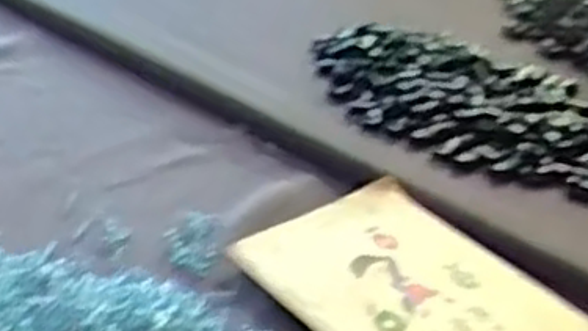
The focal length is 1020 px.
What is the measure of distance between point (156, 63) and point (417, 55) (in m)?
0.221

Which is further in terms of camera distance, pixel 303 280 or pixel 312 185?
pixel 312 185

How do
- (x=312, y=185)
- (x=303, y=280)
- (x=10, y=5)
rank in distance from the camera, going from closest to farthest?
1. (x=303, y=280)
2. (x=312, y=185)
3. (x=10, y=5)

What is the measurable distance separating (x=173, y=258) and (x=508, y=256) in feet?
0.717

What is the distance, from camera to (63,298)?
0.585 metres

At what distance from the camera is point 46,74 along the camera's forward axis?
33.62 inches

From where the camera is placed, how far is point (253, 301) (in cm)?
61.6

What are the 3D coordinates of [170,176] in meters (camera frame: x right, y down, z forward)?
(-0.091, 0.008, 0.742)

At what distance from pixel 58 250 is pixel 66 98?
0.224m

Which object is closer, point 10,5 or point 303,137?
point 303,137

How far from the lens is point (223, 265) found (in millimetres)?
642

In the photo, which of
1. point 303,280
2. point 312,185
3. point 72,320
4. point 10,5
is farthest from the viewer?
point 10,5

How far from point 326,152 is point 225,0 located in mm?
266

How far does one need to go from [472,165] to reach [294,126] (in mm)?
137

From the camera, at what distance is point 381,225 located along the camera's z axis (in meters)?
0.690

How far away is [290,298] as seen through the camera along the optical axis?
625 millimetres

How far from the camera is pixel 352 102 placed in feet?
2.687

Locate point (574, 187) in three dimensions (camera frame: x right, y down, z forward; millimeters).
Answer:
(199, 16, 753)

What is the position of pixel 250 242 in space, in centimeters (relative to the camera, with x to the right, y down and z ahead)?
(-2.9, 5.0, 65.6)

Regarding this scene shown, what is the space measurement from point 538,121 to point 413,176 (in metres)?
0.134

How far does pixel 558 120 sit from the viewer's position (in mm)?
823

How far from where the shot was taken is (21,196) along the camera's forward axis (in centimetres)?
70.1
